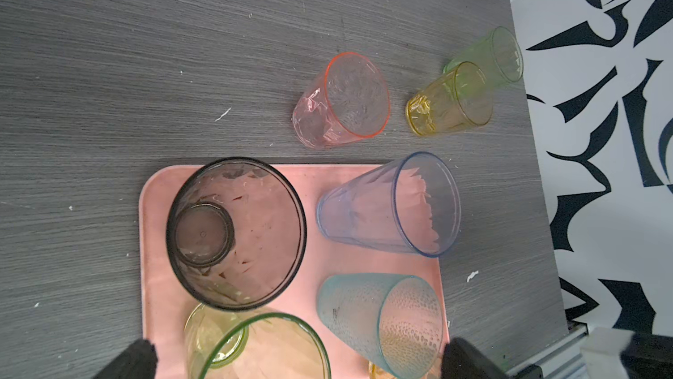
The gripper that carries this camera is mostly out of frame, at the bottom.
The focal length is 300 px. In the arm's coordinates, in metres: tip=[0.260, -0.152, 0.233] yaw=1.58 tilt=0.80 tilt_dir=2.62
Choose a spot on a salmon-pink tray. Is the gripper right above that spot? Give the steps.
Salmon-pink tray: at (329, 258)
Spot straight below the gripper: (226, 315)
Offset right in the picture ≈ 0.161 m
Offset up in the picture ≈ 0.025 m
Picture right, in the arm's axes = (cos(yaw), sin(yaw)) = (cos(1.58), sin(1.58)) = (-0.009, 1.000)
Picture up, in the arm's axes = (-sin(yaw), cos(yaw)) = (-1.000, -0.009)
Move = offset right · picture right + offset up · picture up = 0.161 · (-0.009, 1.000) + 0.025 · (-1.000, -0.009) = (-0.026, 0.161) m
Goal = tip + move = (0.260, -0.152) + (-0.026, 0.161) = (0.234, 0.009) m
Distance to move = √((-0.026)² + 0.161²) = 0.163 m
Lined up (within 0.02 m)? 0.163 ≥ 0.02, so no
